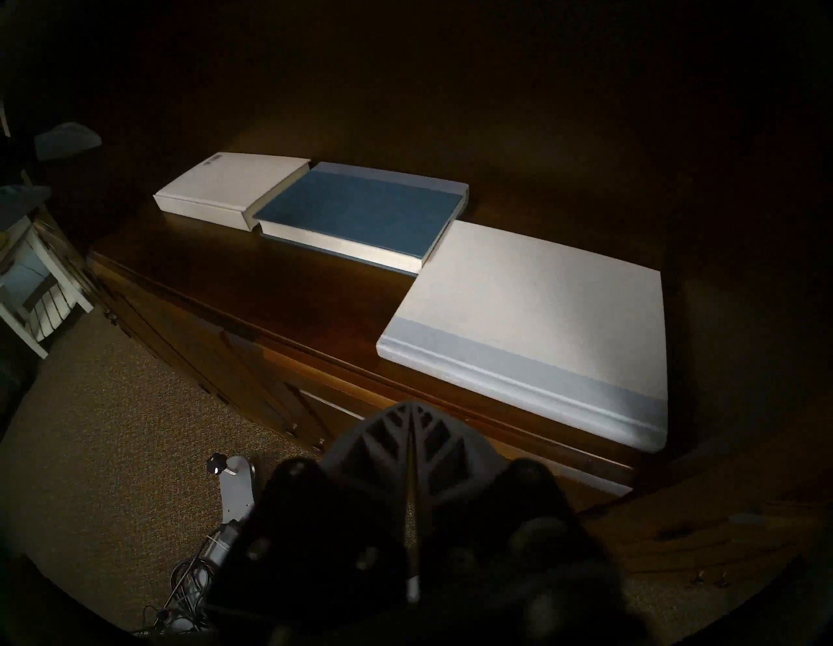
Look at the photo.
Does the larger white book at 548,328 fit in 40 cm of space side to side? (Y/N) Y
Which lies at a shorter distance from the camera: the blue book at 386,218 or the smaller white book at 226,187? The blue book sits closer.
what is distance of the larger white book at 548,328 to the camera Roughly 27.2 cm from the viewpoint.
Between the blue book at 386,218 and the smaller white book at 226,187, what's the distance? Straight line: 27.4 cm.
